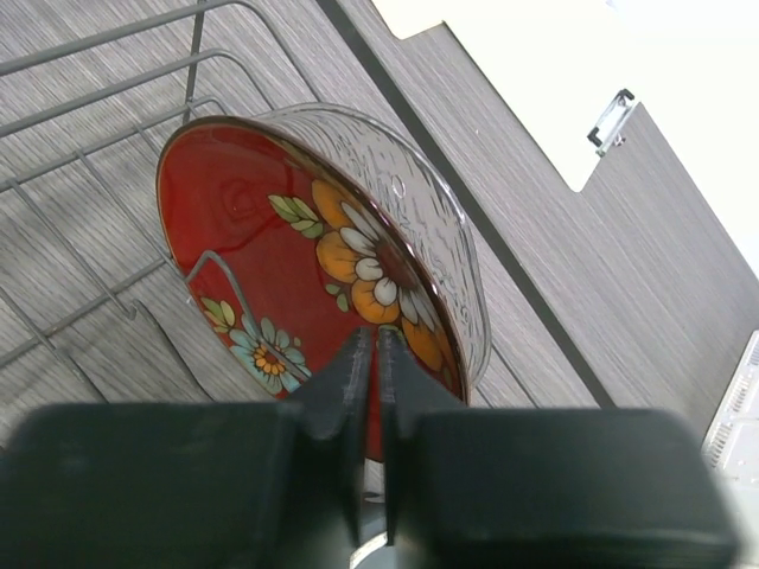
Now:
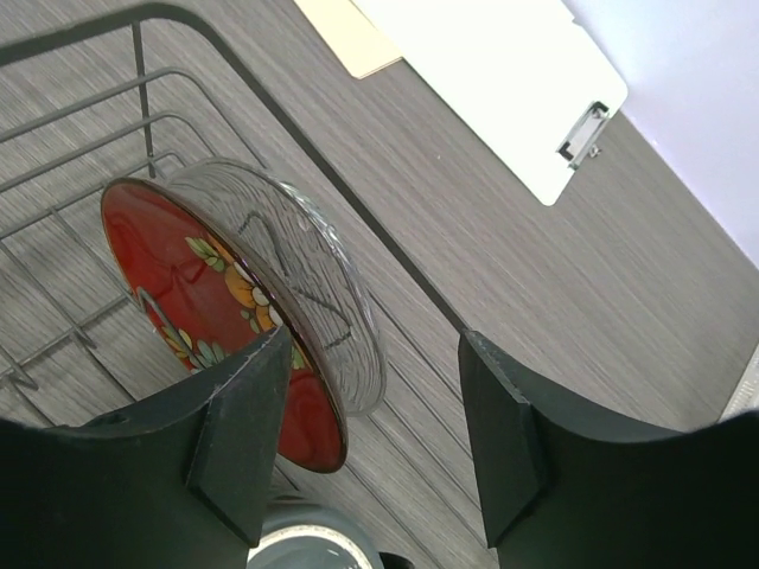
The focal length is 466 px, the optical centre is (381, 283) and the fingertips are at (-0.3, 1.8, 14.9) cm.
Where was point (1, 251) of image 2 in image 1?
[16, 200]
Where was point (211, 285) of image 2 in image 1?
[295, 253]
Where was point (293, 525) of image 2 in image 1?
[380, 533]
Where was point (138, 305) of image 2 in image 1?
[180, 271]
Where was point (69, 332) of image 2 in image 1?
[100, 299]
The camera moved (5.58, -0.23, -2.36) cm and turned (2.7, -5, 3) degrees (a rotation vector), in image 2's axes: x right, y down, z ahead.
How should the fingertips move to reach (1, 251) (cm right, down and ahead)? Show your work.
Match in image 1: (16, 200)
Lens distortion: small
Corrected for the turn = (16, 200) rotated by (-2.7, 5, -3) degrees = (77, 244)
Parallax in x = 77 - 1 = 76 px
Pixels from centre = 77 - 381 = -304 px
Depth = (focal length * move right - pixels from centre * move ahead) / parallax = (466 * 5.58 - (-304) * (-2.36)) / 76 = (2600.28 - 717.44) / 76 = 1882.84 / 76 = 24.8 cm
Right of the camera ~ -20.5 cm
Down from the camera ~ -1.7 cm
From the fingertips = (right, down, depth) - fingertips = (-20.5, -1.7, 24.8) - (-0.3, 1.8, 14.9) = (-20.2, -3.5, 9.9) cm
Would the fingertips close on that exact spot? no
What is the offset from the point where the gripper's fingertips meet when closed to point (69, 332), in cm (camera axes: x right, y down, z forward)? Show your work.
Match in image 1: (100, 299)
Lens distortion: small
Corrected for the turn = (100, 299) rotated by (-2.7, 5, -3) degrees = (154, 333)
Parallax in x = 154 - 69 = 85 px
Pixels from centre = 154 - 381 = -227 px
Depth = (focal length * move right - pixels from centre * move ahead) / parallax = (466 * 5.58 - (-227) * (-2.36)) / 85 = (2600.28 - 535.72) / 85 = 2064.56 / 85 = 24.3 cm
Right of the camera ~ -16.5 cm
Down from the camera ~ 2.6 cm
From the fingertips = (right, down, depth) - fingertips = (-16.5, 2.6, 24.3) - (-0.3, 1.8, 14.9) = (-16.2, 0.8, 9.4) cm
Would the fingertips close on that exact spot? no
